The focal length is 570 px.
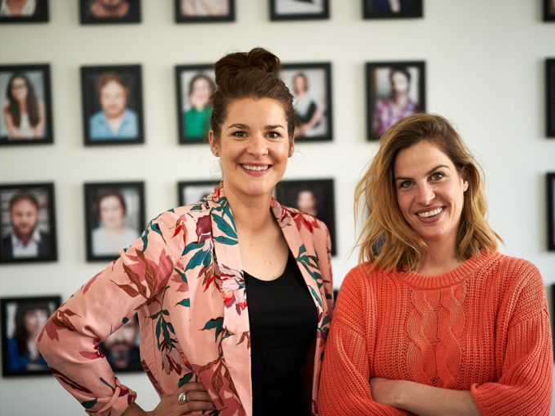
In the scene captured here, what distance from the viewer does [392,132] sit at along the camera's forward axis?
5.82 feet

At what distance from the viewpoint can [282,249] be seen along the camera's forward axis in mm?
1929

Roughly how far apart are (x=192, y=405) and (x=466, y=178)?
42.9 inches

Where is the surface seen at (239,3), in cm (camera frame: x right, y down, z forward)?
(-20, -105, 293)

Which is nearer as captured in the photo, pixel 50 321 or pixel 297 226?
pixel 50 321

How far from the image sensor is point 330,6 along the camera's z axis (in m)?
2.95

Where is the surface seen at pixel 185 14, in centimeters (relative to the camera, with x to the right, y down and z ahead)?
(-47, -99, 292)

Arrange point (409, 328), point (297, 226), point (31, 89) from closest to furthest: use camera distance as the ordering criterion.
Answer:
point (409, 328), point (297, 226), point (31, 89)

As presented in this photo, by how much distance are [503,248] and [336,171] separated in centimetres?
98

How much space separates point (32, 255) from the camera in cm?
294

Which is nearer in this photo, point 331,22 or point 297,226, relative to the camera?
point 297,226

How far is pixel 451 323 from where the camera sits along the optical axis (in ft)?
5.26

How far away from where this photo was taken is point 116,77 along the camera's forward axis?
2.92m

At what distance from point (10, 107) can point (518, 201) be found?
8.84 feet

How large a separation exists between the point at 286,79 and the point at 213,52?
40 cm

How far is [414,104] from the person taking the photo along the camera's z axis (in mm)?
2970

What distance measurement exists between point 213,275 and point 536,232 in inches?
80.9

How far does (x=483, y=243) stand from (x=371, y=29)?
1614 mm

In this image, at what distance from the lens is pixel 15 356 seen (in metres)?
2.93

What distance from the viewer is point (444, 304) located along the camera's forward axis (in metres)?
1.64

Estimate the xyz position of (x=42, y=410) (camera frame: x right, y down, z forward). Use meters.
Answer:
(-1.20, 1.04, 2.95)

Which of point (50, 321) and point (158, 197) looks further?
point (158, 197)

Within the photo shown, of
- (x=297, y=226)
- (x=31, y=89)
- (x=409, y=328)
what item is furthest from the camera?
(x=31, y=89)
